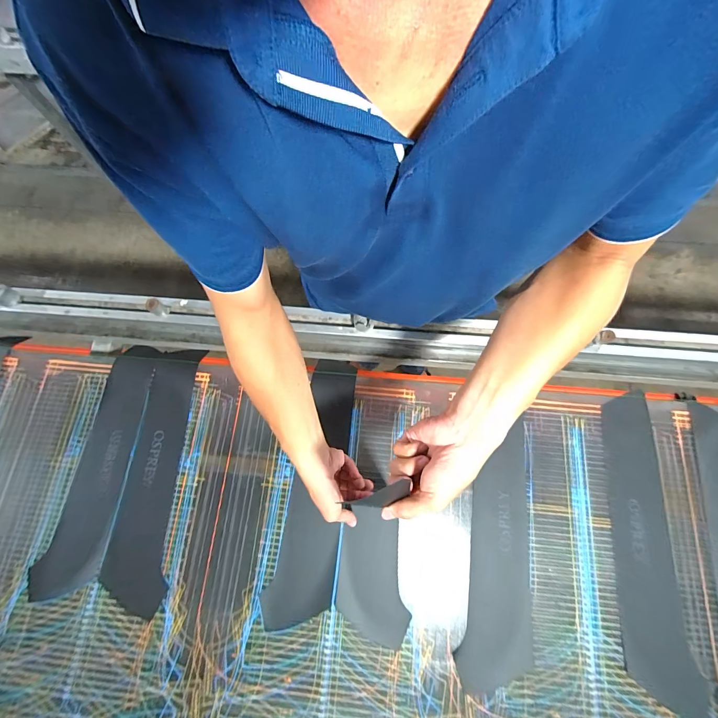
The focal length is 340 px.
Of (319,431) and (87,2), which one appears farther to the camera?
(319,431)

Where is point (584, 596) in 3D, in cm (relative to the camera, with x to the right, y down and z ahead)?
(36.3, 38.3, 55.0)

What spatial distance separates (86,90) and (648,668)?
896 millimetres

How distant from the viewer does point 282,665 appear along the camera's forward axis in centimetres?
53.2

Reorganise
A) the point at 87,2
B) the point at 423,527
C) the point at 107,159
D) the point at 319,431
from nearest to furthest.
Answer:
the point at 87,2
the point at 107,159
the point at 319,431
the point at 423,527

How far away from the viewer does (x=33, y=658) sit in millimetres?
553

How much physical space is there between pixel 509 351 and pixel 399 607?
1.503ft

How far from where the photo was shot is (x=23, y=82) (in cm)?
118.5

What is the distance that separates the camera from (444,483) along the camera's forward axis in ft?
1.12

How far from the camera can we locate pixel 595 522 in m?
0.60

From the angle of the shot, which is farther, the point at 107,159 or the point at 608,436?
the point at 608,436

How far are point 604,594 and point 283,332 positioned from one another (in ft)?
2.14

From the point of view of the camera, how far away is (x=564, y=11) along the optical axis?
14.0 cm

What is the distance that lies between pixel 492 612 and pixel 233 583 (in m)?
0.42

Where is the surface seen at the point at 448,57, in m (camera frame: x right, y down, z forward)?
(0.043, -0.144, 0.163)

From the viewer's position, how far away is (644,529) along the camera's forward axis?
57.6 cm

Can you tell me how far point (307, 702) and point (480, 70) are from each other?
76.0 centimetres

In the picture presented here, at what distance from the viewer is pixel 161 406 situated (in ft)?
2.13

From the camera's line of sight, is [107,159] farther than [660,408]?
No

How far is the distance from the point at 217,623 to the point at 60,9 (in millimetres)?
712

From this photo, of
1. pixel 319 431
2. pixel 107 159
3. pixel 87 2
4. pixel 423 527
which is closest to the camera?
pixel 87 2

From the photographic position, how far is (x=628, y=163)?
0.725ft

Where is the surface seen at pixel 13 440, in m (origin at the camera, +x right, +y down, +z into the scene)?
(-0.649, 0.153, 0.641)
